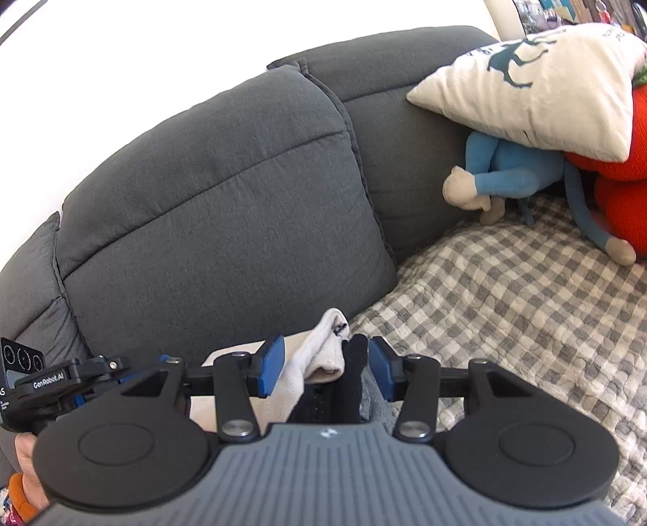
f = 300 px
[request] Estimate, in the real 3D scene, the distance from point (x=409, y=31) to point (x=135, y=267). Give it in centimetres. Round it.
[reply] 77cm
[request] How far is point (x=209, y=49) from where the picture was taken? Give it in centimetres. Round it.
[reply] 53cm
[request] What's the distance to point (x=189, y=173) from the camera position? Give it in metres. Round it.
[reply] 0.42m
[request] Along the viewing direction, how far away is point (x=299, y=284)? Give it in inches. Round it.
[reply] 17in
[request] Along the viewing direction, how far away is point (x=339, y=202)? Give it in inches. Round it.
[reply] 17in
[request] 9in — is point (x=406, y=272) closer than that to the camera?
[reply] no
